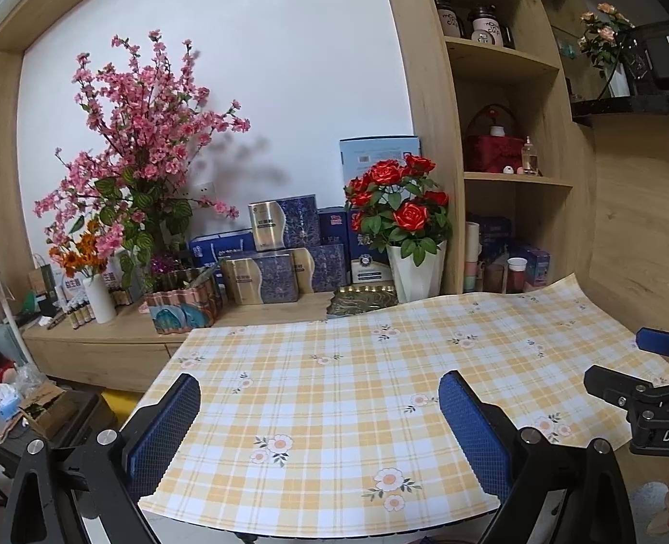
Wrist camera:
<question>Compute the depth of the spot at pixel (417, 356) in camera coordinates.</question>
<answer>Approximately 57.7 cm.</answer>
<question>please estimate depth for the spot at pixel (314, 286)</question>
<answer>Approximately 101.0 cm.</answer>
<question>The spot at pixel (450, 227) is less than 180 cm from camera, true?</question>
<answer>Yes.</answer>
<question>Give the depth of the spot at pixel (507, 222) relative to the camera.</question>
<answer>Approximately 99.7 cm.</answer>
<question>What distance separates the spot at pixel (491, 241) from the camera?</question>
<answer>Approximately 100.8 cm.</answer>
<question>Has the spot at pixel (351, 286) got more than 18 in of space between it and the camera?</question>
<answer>Yes.</answer>
